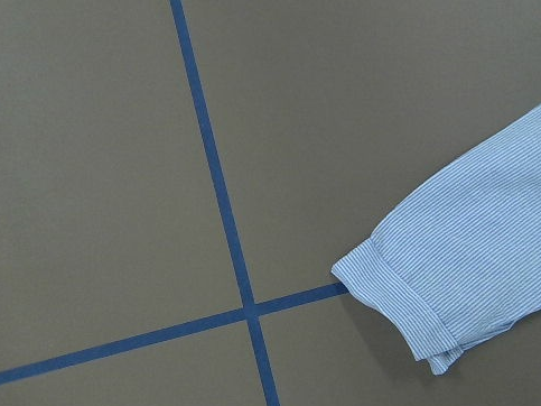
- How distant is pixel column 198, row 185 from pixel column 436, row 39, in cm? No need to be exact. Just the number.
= 24
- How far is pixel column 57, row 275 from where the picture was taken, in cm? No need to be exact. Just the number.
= 45
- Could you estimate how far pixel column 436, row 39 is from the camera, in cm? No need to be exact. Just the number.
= 45
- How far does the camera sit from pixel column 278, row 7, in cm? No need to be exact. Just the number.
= 47
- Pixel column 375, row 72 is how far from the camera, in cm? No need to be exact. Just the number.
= 45
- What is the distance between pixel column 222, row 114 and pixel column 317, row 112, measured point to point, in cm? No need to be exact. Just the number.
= 8
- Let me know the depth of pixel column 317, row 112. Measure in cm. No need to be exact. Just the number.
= 45
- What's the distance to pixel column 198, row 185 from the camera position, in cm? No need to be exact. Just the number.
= 45
